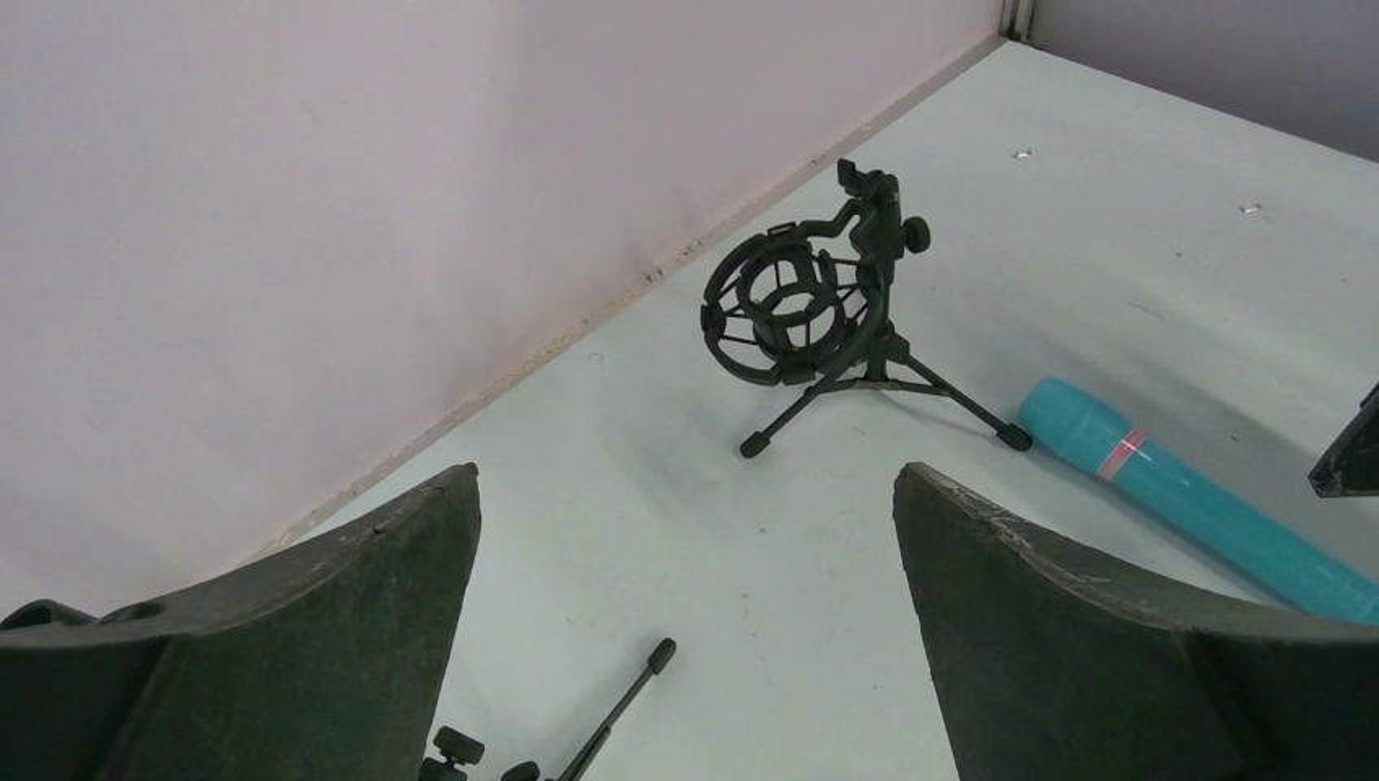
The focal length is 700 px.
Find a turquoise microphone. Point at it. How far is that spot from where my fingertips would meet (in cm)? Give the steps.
Where the fingertips would meet: pixel (687, 481), depth ≈ 14.9 cm
Turquoise microphone: pixel (1075, 423), depth ≈ 45.0 cm
Forward = object depth - fingertip depth = 45.0 - 14.9 = 30.1 cm
Right of the fingertips ≈ 24.8 cm
Down from the fingertips ≈ 0.2 cm
Distance = √(forward² + right² + down²) = √(30.1² + 24.8² + 0.2²) = 39.0 cm
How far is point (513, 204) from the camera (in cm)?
53.6
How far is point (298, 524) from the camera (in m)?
0.58
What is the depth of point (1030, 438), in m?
0.48
